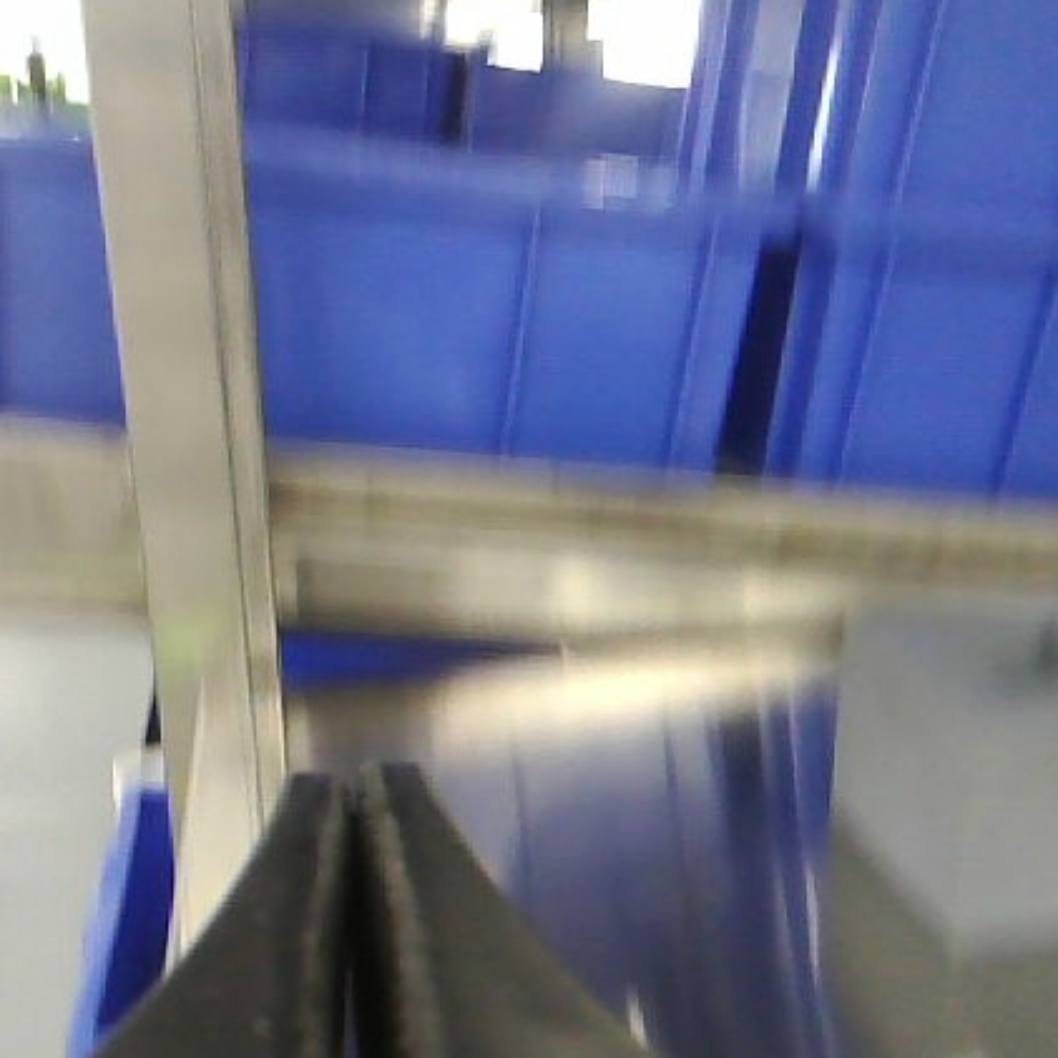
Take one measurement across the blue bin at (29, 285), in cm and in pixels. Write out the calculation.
Actual span ~ 15.0 cm
Opposite edges: (24, 139), (34, 413)
Span in pixels = sqrt((34 - 24)**2 + (413 - 139)**2) = 274 px
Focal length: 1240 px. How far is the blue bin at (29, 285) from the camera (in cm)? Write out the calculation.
Depth = focal length * actual span / span in pixels = 1240 * 15.0 / 274 = 67.9 cm
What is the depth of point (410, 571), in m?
0.644
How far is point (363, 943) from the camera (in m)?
0.110
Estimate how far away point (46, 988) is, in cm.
161.7
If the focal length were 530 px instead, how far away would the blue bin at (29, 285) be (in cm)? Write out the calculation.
Depth = focal length * actual span / span in pixels = 530 * 15.0 / 274 = 29.0 cm
